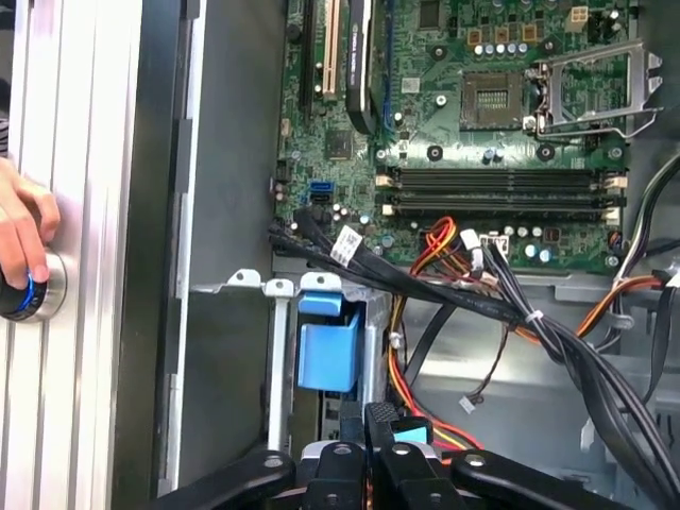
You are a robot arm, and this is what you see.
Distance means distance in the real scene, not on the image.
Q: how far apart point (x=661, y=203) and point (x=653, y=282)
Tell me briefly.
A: They're about 0.069 metres apart.
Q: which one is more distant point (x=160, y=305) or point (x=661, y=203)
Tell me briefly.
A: Point (x=661, y=203), I'd say.
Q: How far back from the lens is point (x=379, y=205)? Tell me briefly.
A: Approximately 0.311 metres.
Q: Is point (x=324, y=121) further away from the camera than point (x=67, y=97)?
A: no
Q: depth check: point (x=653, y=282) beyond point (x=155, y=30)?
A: yes
